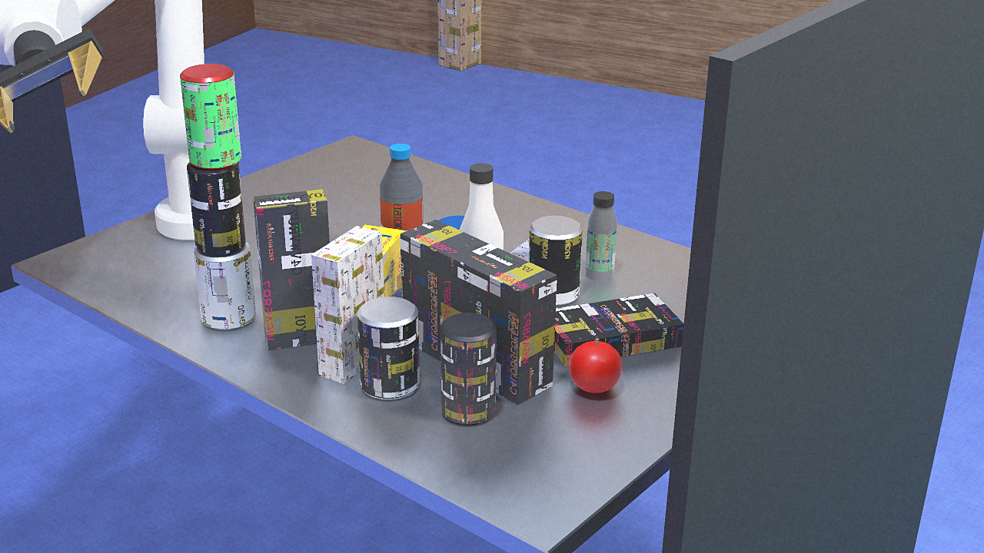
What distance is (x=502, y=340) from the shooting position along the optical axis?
149.5 cm

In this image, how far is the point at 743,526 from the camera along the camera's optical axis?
1.241 meters

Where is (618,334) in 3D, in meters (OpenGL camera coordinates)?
(0.164, -0.075, -1.600)

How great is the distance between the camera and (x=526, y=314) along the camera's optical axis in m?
1.462

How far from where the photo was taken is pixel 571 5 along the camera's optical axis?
460.0cm

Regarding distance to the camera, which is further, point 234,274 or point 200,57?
point 200,57

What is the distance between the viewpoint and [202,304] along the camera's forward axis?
1659 mm

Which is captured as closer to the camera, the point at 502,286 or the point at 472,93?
the point at 502,286

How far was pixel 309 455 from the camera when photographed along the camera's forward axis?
100.22 inches

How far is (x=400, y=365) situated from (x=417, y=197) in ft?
1.181

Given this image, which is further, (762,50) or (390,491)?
(390,491)

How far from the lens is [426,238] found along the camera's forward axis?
156.2cm

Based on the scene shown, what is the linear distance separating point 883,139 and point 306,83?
11.965 feet

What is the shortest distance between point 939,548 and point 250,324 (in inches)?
55.08

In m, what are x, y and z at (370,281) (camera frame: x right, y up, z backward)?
(-0.153, -0.006, -1.547)

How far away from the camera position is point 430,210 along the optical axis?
79.53 inches

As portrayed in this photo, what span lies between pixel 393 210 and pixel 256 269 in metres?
0.231
